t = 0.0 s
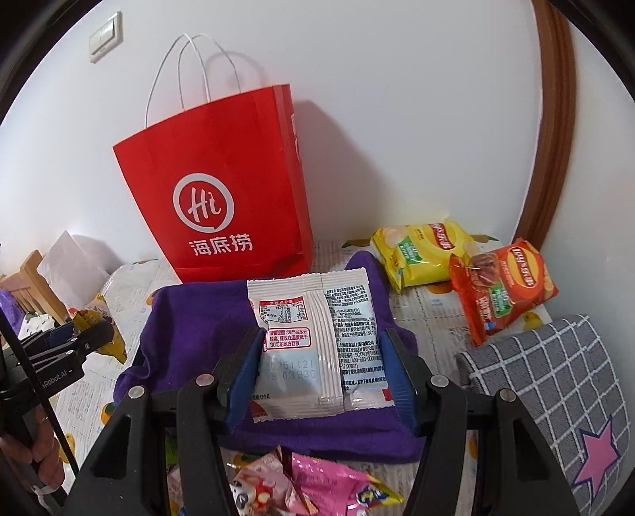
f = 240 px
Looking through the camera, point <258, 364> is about 0.100 meters away.
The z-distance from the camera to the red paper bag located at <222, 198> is 0.258 meters.
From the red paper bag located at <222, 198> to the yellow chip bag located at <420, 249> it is 0.267 meters.
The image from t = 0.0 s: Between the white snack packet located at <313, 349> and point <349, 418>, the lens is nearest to the white snack packet located at <313, 349>.
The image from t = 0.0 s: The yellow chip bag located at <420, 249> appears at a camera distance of 0.324 meters.
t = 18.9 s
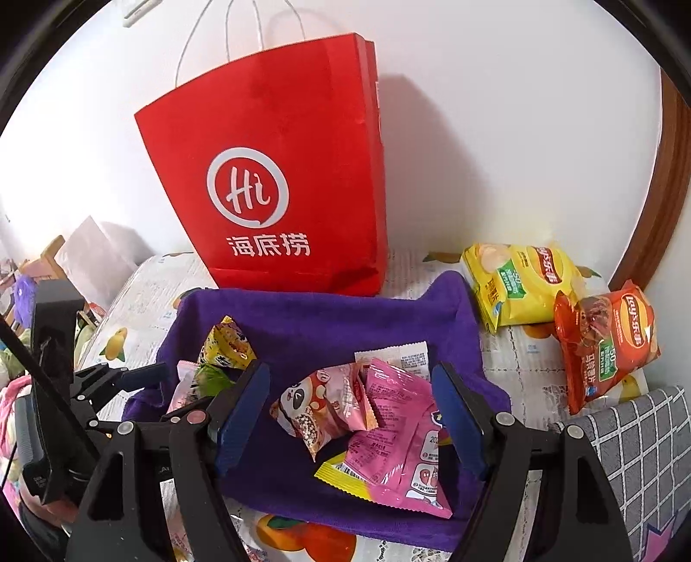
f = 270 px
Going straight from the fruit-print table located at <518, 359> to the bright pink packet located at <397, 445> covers 0.173 meters.
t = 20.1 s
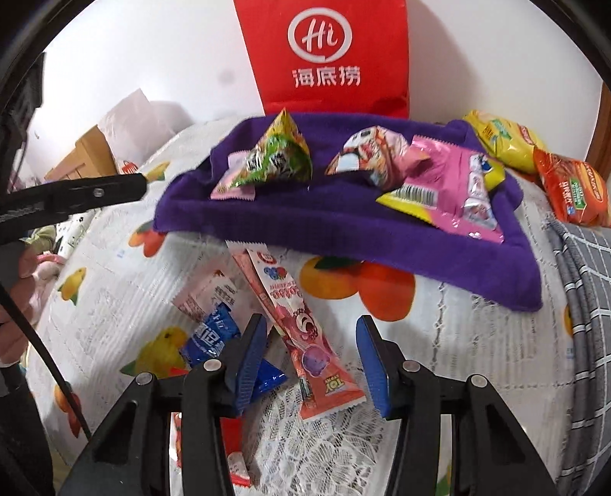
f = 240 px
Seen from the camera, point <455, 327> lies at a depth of 0.131 meters.
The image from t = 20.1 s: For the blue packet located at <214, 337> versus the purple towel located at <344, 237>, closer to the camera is the blue packet.
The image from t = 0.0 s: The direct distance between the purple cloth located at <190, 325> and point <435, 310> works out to 0.349 meters.
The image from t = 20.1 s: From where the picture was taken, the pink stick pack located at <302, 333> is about 0.121 meters away.
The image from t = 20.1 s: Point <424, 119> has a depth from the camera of 0.351 meters.
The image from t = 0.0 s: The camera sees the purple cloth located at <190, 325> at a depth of 0.316 meters.
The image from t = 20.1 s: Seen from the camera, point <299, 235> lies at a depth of 0.175 meters.
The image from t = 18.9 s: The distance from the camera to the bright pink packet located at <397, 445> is 0.153 meters.
